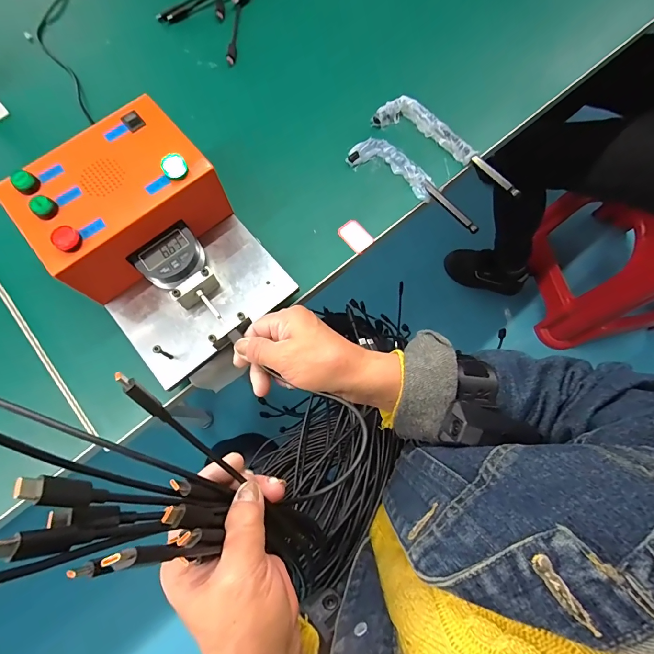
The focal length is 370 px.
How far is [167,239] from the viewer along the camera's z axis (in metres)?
0.326

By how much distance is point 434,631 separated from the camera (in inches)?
7.36

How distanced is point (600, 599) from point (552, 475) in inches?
2.49

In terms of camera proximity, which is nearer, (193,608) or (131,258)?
(193,608)

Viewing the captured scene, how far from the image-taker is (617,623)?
13.2 centimetres

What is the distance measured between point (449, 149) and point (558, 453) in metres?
0.341

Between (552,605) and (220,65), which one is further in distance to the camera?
(220,65)

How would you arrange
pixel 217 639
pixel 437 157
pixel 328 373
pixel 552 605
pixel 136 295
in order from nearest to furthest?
pixel 552 605 < pixel 217 639 < pixel 328 373 < pixel 136 295 < pixel 437 157

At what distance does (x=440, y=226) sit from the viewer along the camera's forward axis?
3.667 ft

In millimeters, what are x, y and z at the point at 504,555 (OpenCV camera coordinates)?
(78, 100, 161)

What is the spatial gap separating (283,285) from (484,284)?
96.4 cm

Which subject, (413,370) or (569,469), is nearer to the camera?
(569,469)

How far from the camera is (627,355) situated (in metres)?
1.221

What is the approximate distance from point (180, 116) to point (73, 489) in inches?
16.40

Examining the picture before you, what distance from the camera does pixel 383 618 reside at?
0.687 ft

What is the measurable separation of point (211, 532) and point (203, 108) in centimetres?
43.7

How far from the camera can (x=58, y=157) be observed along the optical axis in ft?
1.024

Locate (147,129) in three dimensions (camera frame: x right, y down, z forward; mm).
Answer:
(-154, -170, 317)

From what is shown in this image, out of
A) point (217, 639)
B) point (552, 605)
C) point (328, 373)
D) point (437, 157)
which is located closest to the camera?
point (552, 605)

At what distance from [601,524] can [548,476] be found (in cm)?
3.1

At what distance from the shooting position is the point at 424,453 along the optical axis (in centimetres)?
28.4

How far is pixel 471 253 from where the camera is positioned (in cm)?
110.5

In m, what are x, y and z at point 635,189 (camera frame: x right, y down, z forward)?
(0.601, -0.269, 0.718)
